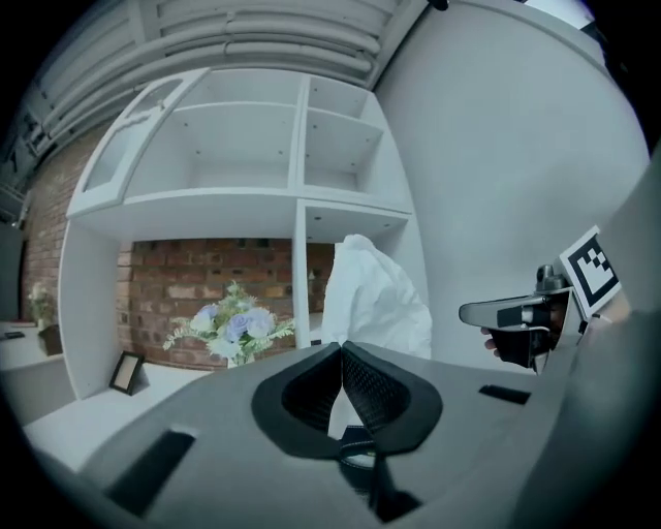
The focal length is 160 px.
- depth check: pixel (286, 286) vs the tissue @ (373, 303), which is farther
Reply in plain English.
- Comparing the tissue @ (373, 303) and pixel (286, 286), the more distant object is pixel (286, 286).
- Which is nearer to us in this shot, pixel (420, 371) or pixel (378, 163)? Reply in plain English.
- Between pixel (420, 371) and pixel (378, 163), the one that comes first in depth is pixel (420, 371).
- Which is nearer to the camera, would you say: pixel (460, 337) or pixel (400, 255)? Reply in plain English.
- In this photo, of pixel (460, 337) and pixel (400, 255), the one closer to the camera is pixel (400, 255).
- How far apart are pixel (339, 320) and the tissue @ (373, 303) in real space, point to point? Reply in plain English.
- Taking depth into account, pixel (339, 320) and the tissue @ (373, 303) are 0.03 metres apart.
- Looking at this photo, what's the depth of pixel (339, 320)? Reply in plain English.
- Looking through the camera, pixel (339, 320) is about 0.11 metres away.
- Estimate how far from the lens pixel (353, 205) is. Reply in plain English.
- Pixel (353, 205) lies at roughly 0.31 metres from the camera.
